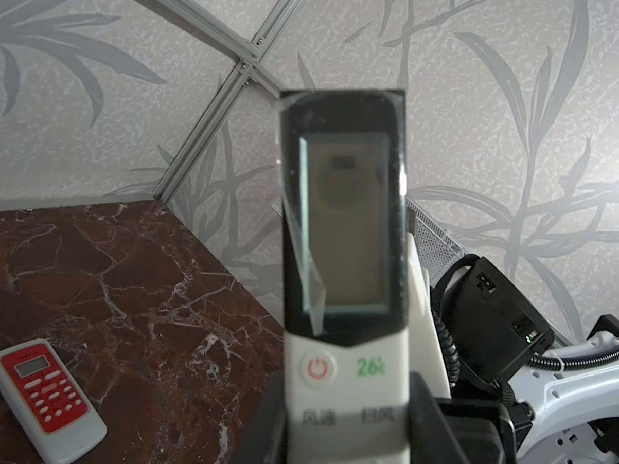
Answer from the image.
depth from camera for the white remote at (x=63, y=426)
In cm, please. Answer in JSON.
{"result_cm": 35.1}
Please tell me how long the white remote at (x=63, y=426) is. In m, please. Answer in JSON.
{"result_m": 0.135}
